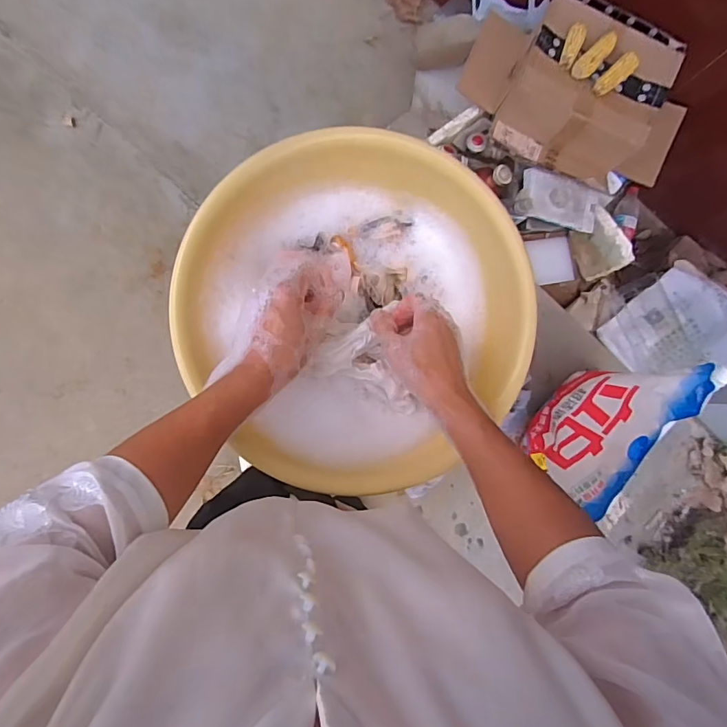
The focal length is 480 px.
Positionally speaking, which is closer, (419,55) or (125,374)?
(125,374)

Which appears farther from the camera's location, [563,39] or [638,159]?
[638,159]

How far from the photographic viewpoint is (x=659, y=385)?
845 mm

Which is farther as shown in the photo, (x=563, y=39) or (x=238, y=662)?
(x=563, y=39)

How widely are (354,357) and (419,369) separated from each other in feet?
0.283

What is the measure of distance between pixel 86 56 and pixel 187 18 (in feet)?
1.133

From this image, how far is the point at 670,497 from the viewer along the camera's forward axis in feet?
5.527

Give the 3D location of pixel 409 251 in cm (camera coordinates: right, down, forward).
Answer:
(5.6, -13.8, 61.1)

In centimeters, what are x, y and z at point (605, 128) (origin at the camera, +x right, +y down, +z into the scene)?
(58.6, -56.7, 122.6)

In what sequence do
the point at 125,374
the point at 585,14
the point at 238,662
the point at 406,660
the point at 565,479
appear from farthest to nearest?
1. the point at 125,374
2. the point at 585,14
3. the point at 565,479
4. the point at 406,660
5. the point at 238,662

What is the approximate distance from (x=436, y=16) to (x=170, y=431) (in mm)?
1617

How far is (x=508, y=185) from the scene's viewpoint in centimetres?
128.5

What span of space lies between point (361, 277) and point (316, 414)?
18.5 centimetres

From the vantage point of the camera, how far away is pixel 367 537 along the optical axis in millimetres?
358

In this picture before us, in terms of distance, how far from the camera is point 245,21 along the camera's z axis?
1602 mm

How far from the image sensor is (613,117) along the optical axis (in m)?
1.209

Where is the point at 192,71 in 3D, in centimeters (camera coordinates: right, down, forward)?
(-55.8, -93.9, 156.5)

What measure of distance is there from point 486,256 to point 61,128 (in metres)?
1.533

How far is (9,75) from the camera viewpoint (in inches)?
57.05

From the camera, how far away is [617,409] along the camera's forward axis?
88.6cm

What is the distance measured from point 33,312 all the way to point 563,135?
5.183 feet

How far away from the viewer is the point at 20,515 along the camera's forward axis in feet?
1.031

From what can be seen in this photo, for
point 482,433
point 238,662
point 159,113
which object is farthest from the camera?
point 159,113
